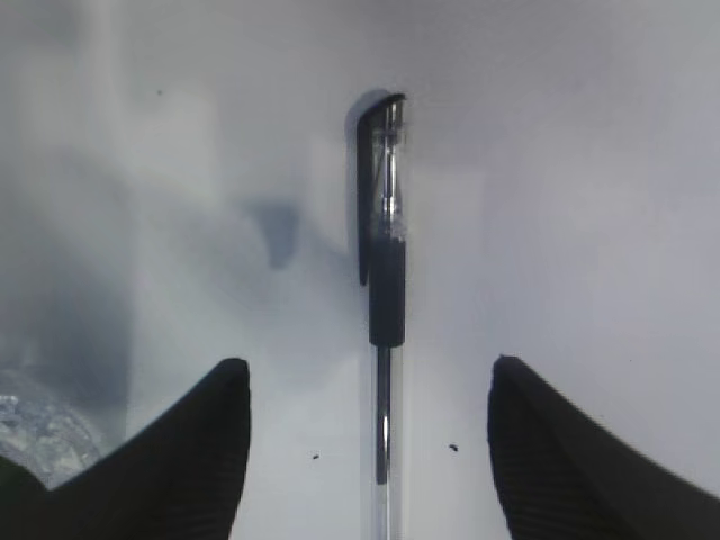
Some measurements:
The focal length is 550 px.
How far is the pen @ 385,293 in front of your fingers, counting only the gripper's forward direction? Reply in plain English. Along the tool axis, the pen @ 385,293 sits beyond the tool tip by 1.4 in.
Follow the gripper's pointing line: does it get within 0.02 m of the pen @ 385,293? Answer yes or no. Yes.
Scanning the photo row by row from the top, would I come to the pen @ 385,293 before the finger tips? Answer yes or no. Yes.
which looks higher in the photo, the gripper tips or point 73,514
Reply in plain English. The gripper tips are higher in the photo.
